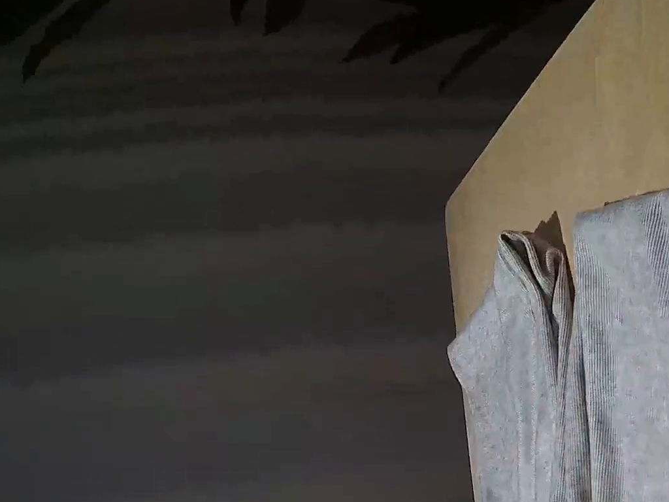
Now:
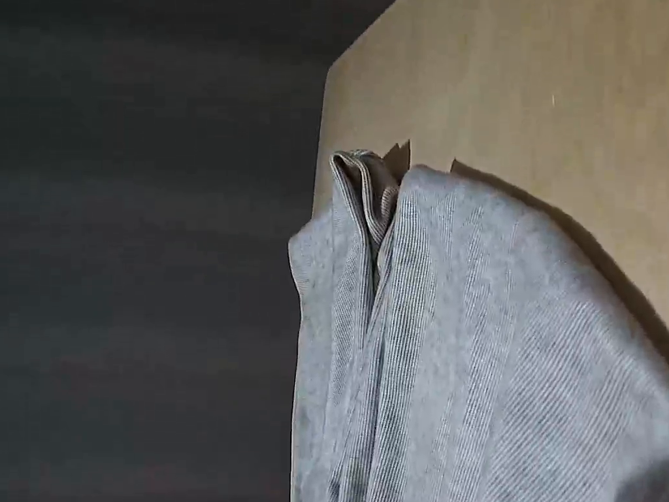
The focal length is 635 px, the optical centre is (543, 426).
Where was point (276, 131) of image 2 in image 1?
[394, 286]
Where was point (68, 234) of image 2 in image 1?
[232, 411]
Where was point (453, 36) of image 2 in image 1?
[579, 111]
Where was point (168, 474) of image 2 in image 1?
out of view
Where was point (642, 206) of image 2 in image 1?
out of view
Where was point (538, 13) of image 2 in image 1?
[658, 55]
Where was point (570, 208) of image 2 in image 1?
out of view
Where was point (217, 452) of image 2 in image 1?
out of view
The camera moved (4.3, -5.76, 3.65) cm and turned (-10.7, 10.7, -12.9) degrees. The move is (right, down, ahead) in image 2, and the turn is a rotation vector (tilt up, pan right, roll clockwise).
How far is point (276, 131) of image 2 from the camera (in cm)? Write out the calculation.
In image 1: (394, 286)
Lens distortion: too large to triangulate
Depth by eye ≈ 95.8 cm
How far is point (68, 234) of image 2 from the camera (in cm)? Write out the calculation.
In image 1: (232, 411)
Lens distortion: too large to triangulate
Depth by eye ≈ 86.8 cm
